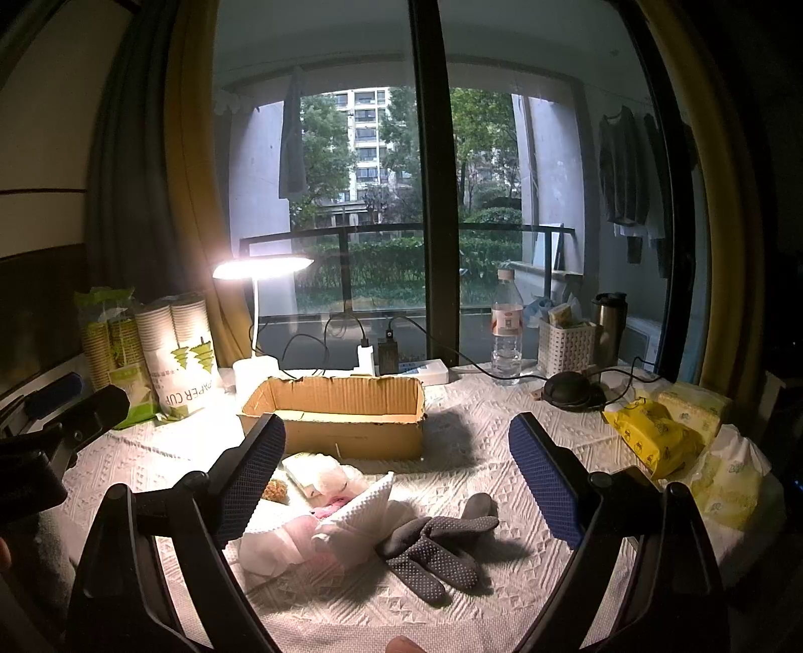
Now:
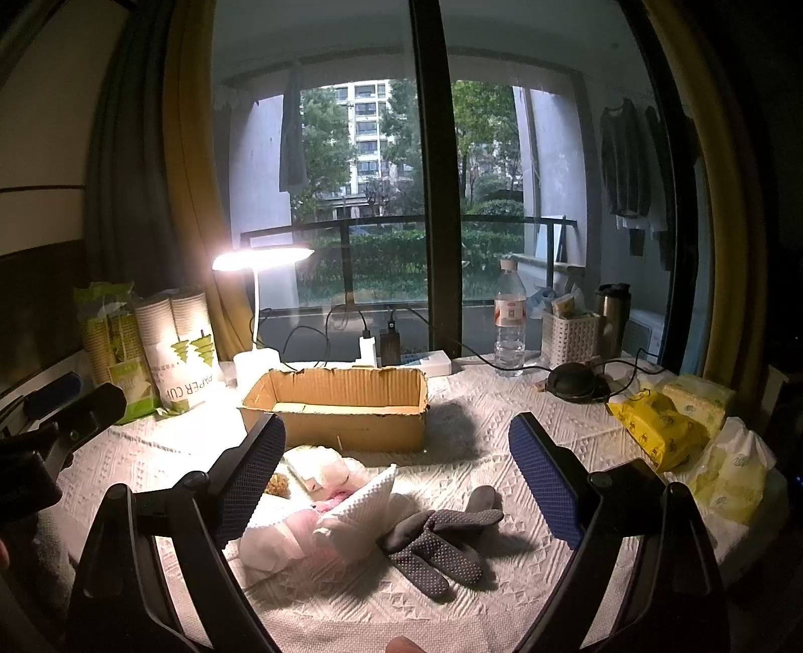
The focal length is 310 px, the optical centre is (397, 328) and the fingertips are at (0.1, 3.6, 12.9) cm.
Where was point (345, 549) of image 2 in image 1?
[343, 554]
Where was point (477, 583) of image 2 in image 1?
[472, 588]
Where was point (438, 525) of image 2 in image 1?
[434, 532]
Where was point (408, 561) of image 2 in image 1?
[405, 566]
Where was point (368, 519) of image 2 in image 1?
[366, 525]
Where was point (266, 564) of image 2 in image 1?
[266, 568]
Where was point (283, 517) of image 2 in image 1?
[282, 523]
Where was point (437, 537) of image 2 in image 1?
[434, 543]
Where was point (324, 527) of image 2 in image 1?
[323, 532]
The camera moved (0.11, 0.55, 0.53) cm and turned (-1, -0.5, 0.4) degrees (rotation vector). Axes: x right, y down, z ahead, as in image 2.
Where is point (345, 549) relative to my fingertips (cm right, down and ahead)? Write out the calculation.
Same point in image 1: (343, 554)
Lens distortion: too large to triangulate
Depth ≈ 22.2 cm
Right of the camera ≈ -4.6 cm
Down from the camera ≈ 19.7 cm
From the fingertips = (right, down, depth) − fingertips = (-4.6, 19.7, 22.2) − (0.1, 3.6, 12.9) = (-4.7, 16.1, 9.3) cm
Between the fingers? no
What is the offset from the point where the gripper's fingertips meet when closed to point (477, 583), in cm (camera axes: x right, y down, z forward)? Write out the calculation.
Same point in image 1: (472, 588)
Lens distortion: too large to triangulate
Depth ≈ 19.4 cm
Right of the camera ≈ 6.9 cm
Down from the camera ≈ 22.1 cm
From the fingertips = (right, down, depth) − fingertips = (6.9, 22.1, 19.4) − (0.1, 3.6, 12.9) = (6.8, 18.5, 6.5) cm
Between the fingers? no
